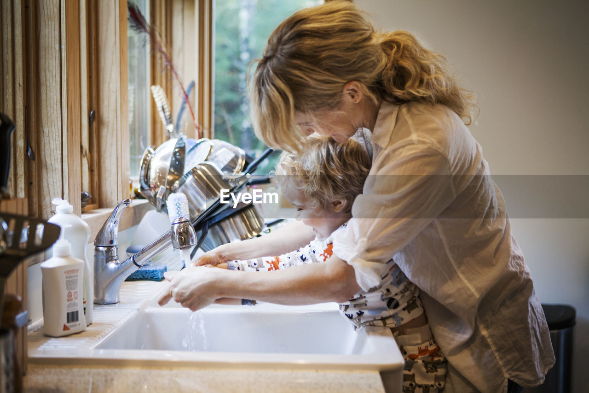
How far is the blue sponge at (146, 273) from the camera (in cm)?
129.2
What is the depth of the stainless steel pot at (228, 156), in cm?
157.4
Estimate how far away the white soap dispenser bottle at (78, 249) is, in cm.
90.3
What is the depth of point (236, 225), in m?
1.488
